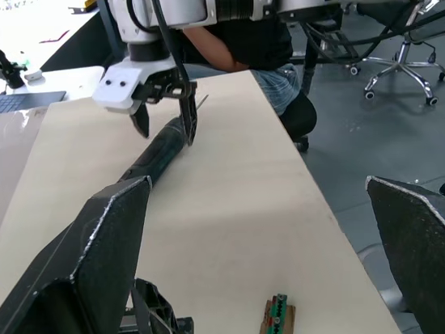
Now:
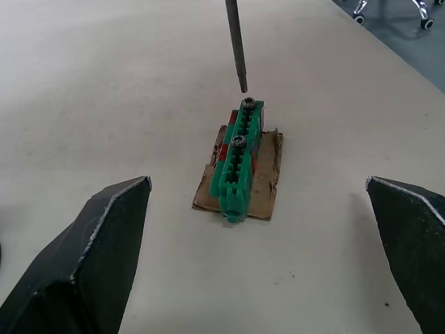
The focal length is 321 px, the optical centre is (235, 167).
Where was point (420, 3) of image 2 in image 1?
[424, 83]
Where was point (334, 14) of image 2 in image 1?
[326, 216]
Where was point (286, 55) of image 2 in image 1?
[299, 250]
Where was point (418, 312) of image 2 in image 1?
on the gripper
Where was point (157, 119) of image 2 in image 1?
[236, 291]
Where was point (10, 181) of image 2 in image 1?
hidden
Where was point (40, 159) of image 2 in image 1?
[184, 312]
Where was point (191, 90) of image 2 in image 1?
[251, 272]
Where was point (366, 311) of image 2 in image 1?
out of view
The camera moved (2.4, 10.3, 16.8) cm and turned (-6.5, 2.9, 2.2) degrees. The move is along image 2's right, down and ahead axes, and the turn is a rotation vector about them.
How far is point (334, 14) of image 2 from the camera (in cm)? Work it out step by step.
Same point in image 1: (326, 216)
Lens distortion: small
Without the rotation = (326, 216) rotated by (6.5, -2.9, -2.2) degrees = (309, 176)
Parallax in y = 176 - 14 = 162 px
Pixels from centre = 176 - 167 = 9 px
Depth = (focal length * move down - pixels from centre * move ahead) / parallax = (321 * 10.3 - 9 * 16.8) / 162 = (3306.3 - 151.2) / 162 = 3155.1 / 162 = 19.5 cm
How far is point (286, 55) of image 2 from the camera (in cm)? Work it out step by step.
Same point in image 1: (299, 250)
Lens distortion: small
Without the rotation = (299, 250) rotated by (6.5, -2.9, -2.2) degrees = (283, 209)
Parallax in y = 209 - 55 = 154 px
Pixels from centre = 209 - 167 = 42 px
Depth = (focal length * move down - pixels from centre * move ahead) / parallax = (321 * 10.3 - 42 * 16.8) / 154 = (3306.3 - 705.6) / 154 = 2600.7 / 154 = 16.9 cm
